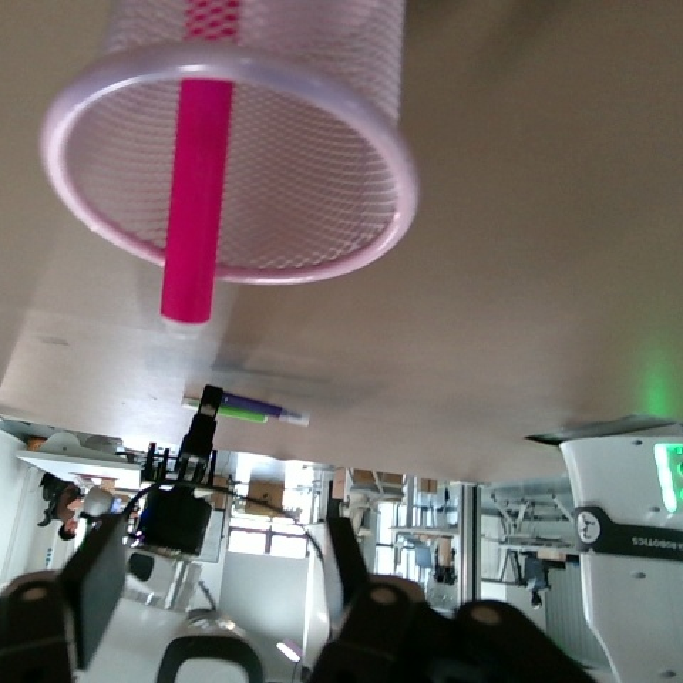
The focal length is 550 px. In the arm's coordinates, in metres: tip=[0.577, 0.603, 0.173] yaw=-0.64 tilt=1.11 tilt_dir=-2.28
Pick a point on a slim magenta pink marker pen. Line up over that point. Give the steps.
Slim magenta pink marker pen: at (194, 199)
Going straight down, the gripper lands at: (291, 93)
Gap right in the picture ~ -0.016 m
Gap up in the picture ~ 0.059 m (as if seen from straight overhead; perspective puts the point's pixel below the landing spot)
Picture right, in the arm's axes = (cos(yaw), sin(yaw)) = (cos(-0.64), sin(-0.64)) = (0.802, -0.597)
Picture up, in the arm's axes = (-sin(yaw), cos(yaw)) = (0.597, 0.802)
Move = gap right * picture right + gap up * picture up = -0.016 * (0.802, -0.597) + 0.059 * (0.597, 0.802) = (0.022, 0.057) m
Target = tip + move = (0.577, 0.603) + (0.022, 0.057) = (0.599, 0.660) m
Distance to move = sqrt(0.022**2 + 0.057**2) = 0.061 m
Lined up to begin with (within 0.02 m)? 0.061 >= 0.02, so no
